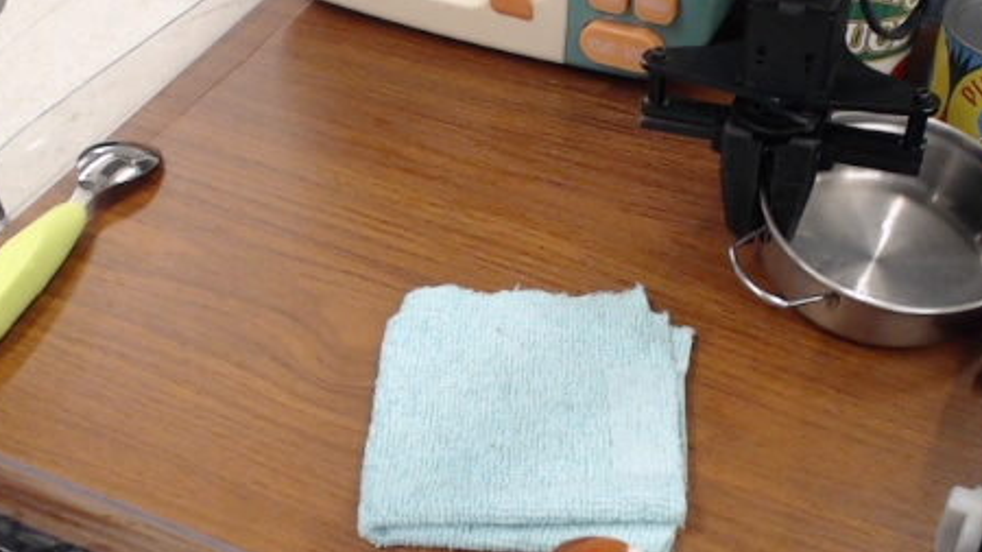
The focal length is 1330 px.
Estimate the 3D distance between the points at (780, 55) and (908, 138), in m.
0.06
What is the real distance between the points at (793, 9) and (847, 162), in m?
0.06
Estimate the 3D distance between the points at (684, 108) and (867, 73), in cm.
6.5
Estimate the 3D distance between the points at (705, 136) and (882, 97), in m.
0.07
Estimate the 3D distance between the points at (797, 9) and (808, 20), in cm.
0.5
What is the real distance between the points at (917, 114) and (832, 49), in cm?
3.7
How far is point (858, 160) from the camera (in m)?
0.47
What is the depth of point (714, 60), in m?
0.47
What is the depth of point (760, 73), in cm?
45.1
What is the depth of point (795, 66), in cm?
44.5
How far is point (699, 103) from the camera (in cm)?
48.2
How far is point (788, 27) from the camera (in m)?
0.44
